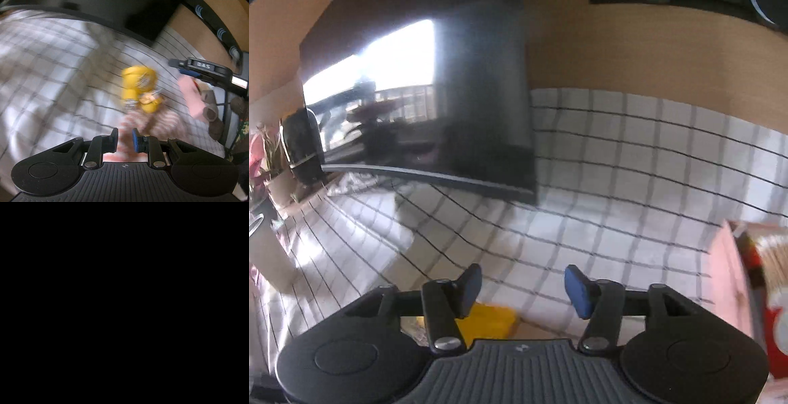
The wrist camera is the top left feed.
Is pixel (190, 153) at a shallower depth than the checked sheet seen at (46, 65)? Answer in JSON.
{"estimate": true}
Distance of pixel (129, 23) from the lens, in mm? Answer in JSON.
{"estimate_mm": 289}
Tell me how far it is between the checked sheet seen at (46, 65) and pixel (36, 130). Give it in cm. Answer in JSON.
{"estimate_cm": 13.8}
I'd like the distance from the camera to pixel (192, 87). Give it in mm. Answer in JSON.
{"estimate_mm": 417}
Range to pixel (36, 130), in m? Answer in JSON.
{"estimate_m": 0.144}
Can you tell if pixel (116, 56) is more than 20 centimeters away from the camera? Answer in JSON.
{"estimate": true}
